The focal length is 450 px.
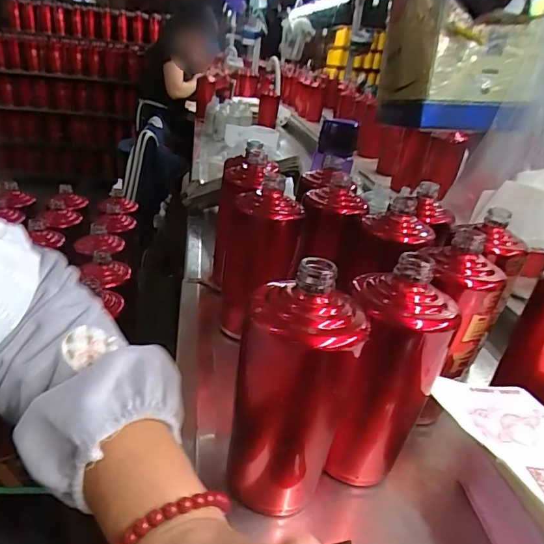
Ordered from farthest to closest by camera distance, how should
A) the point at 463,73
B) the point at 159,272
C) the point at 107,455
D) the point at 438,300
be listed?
1. the point at 159,272
2. the point at 463,73
3. the point at 438,300
4. the point at 107,455

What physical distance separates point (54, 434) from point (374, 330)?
0.217 metres

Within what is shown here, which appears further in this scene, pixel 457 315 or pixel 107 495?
pixel 457 315

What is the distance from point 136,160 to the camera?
4.447 ft

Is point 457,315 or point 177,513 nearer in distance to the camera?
point 177,513

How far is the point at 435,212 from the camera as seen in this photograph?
0.591 metres

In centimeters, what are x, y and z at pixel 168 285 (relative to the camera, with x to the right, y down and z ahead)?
(-32.3, 4.5, 138.6)

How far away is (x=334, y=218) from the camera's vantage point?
1.824 ft

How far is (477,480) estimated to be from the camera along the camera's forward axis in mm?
402

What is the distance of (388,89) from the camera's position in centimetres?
60.1

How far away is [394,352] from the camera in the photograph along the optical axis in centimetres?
32.8

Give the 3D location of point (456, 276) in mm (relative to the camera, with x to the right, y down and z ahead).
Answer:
(164, 5, 415)

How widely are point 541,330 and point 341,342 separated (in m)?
0.267

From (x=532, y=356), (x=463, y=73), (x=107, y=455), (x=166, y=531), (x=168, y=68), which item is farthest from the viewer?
(x=168, y=68)

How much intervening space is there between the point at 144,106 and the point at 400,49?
2.328 metres

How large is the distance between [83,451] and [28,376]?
68mm

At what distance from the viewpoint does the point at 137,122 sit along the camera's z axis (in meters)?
2.723

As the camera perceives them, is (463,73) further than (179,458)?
Yes

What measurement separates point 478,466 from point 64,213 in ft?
2.577

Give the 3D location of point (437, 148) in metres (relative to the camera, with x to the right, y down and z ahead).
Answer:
(0.412, -0.306, 1.182)

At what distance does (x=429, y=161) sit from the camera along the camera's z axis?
1243 mm

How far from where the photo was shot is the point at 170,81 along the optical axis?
8.083 feet

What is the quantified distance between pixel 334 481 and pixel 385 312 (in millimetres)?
165
